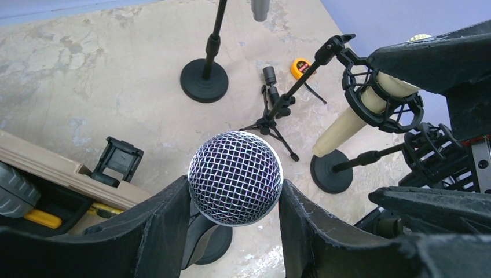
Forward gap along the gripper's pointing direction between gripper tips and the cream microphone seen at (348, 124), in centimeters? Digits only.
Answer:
15.4
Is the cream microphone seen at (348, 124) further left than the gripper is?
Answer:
No
